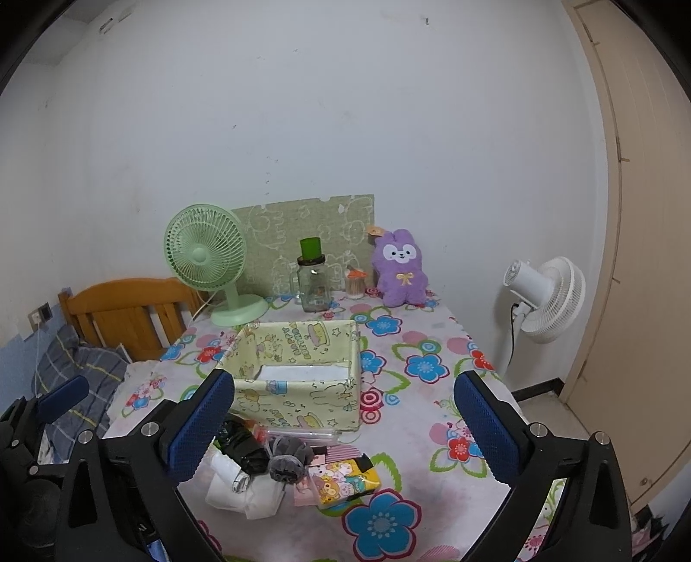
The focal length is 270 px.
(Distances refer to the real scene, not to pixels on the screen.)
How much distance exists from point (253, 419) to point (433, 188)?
73.6 centimetres

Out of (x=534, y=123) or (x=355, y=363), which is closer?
(x=355, y=363)

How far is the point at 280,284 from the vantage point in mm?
815

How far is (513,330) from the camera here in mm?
726

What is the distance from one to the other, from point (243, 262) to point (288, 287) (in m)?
0.245

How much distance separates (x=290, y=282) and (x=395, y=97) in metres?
0.653

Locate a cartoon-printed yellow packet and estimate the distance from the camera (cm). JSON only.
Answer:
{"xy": [348, 478], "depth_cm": 24.3}

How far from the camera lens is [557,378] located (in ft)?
3.508

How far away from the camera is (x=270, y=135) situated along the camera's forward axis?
0.636m

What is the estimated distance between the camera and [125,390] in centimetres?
50.8

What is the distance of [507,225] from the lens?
75.4cm

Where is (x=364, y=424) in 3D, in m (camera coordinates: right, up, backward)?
(0.030, -0.184, -0.349)

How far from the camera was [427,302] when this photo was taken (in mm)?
693

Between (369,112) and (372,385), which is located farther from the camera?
(369,112)

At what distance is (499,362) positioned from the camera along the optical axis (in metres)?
0.972

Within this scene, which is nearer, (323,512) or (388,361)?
(323,512)

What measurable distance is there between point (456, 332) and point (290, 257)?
0.511m

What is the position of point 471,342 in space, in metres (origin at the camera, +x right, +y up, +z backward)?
(0.265, -0.096, -0.502)
